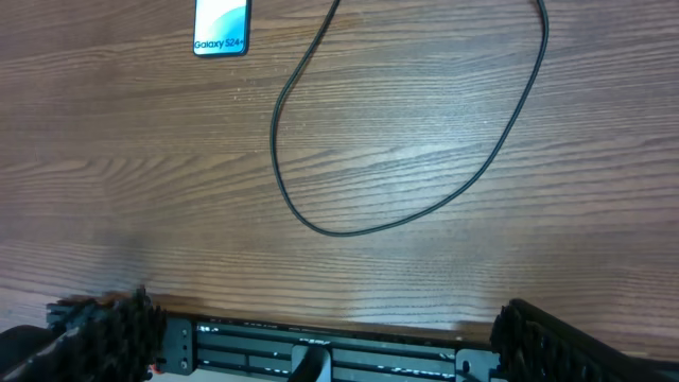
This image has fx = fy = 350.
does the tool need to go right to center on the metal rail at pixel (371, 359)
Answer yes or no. Yes.
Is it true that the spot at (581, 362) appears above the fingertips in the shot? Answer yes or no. No.
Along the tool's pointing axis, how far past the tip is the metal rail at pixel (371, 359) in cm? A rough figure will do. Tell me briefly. The metal rail at pixel (371, 359) is 18 cm ahead.
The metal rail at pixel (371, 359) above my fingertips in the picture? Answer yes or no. No.
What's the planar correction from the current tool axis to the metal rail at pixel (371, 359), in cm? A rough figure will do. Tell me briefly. Go 4 cm right and 24 cm down.
